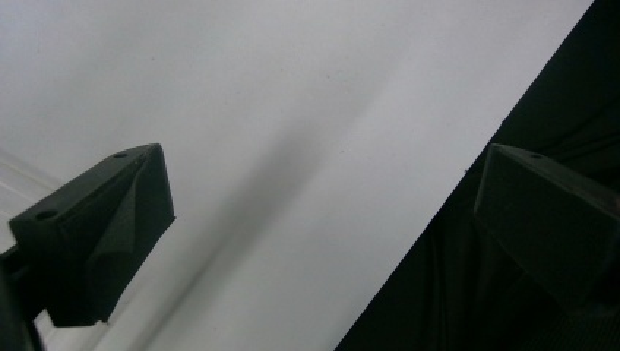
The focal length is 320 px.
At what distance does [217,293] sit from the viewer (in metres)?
0.162

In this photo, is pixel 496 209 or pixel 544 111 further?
pixel 544 111

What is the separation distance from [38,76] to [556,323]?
37.0cm

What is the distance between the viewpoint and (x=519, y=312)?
0.257 meters

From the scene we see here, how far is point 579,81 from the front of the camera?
0.260m

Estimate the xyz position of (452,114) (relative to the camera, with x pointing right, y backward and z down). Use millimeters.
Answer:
(81, -178, -34)

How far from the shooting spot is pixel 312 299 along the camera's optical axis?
176mm

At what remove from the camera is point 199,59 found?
0.470 ft

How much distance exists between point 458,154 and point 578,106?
0.556 feet

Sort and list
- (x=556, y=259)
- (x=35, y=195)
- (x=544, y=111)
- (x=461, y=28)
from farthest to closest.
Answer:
1. (x=544, y=111)
2. (x=461, y=28)
3. (x=35, y=195)
4. (x=556, y=259)

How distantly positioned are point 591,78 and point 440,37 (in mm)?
187

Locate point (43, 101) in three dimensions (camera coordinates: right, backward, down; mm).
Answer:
(-111, -131, -31)

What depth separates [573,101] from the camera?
0.264 metres

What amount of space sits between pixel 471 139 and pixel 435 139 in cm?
2.4

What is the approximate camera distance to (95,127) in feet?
0.451

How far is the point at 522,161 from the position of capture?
0.077 meters

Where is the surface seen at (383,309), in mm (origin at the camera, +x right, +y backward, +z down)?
(62, -259, 110)

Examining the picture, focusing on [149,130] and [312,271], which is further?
[312,271]

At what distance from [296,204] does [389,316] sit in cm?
15.7

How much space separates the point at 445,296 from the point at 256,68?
0.237 meters

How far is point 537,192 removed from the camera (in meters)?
0.072

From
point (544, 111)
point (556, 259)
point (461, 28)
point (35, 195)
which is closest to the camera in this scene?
point (556, 259)

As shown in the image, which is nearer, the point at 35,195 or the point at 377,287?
the point at 35,195
